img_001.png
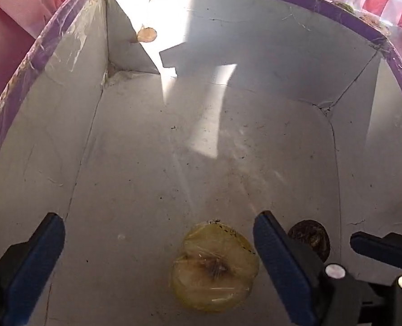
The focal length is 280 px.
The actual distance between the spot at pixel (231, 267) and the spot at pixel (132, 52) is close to 0.199 metres.
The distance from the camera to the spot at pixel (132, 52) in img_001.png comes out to 0.236 metres.
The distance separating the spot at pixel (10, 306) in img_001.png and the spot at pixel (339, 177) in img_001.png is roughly 0.277 metres.
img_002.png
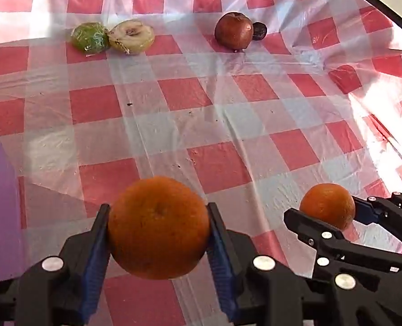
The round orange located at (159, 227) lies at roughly 0.095 metres from the camera.
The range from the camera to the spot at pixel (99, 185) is 0.249 metres.
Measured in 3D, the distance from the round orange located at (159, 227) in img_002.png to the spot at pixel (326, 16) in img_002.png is 0.516 metres.
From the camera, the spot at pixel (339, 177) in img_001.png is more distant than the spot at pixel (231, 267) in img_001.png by 0.080 metres.
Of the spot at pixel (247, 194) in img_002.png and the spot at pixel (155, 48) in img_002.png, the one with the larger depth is the spot at pixel (155, 48) in img_002.png.
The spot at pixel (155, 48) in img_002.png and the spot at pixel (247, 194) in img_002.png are 0.256 metres apart.
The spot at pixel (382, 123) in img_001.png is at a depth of 0.201 metres.
